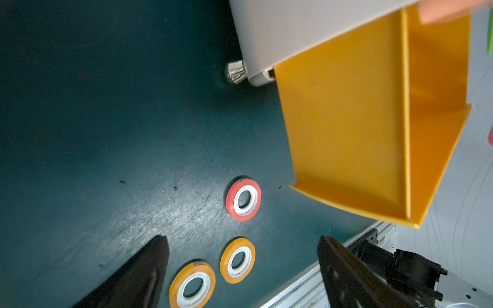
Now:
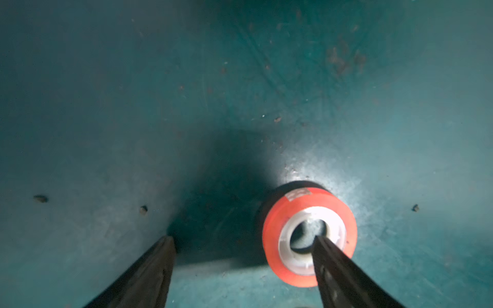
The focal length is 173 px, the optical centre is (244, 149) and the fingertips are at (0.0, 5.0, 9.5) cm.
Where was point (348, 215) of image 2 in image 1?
[258, 189]
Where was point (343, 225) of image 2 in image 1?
[256, 193]
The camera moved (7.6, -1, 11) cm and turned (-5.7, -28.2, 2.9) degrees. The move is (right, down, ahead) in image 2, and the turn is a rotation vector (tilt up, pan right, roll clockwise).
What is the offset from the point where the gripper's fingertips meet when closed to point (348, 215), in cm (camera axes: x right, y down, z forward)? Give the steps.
Same point in image 1: (258, 189)
Lens distortion: small
Corrected for the turn = (258, 189) rotated by (5.7, 28.2, -2.9) degrees = (356, 173)
Disparity in y = 173 - 215 = -42 px
Pixels from centre = 173 - 149 = 24 px
Depth = (focal length * move down - pixels from centre * move ahead) / disparity = (173 * (-1) - 24 * 11) / (-42) = (-173 - 264) / (-42) = -437 / (-42) = 10.4 cm
Right of the camera ≈ 6.3 cm
Down from the camera ≈ 3.7 cm
Offset = (right, down, depth) - fingertips = (6.3, 3.7, 10.4) - (0.0, 5.0, 9.5) = (6.3, -1.3, 0.9) cm
Between the fingers? no
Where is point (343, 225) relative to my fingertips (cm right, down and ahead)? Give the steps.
Same point in image 1: (256, 193)
Lens distortion: small, but non-square pixels can throw off triangulation
Depth ≈ 9.5 cm
Right of the camera ≈ 5.5 cm
Down from the camera ≈ 3.9 cm
Offset = (right, down, depth) - fingertips = (5.5, 3.9, 9.5) - (0.0, 5.0, 9.5) = (5.5, -1.1, 0.0) cm
Between the fingers? no
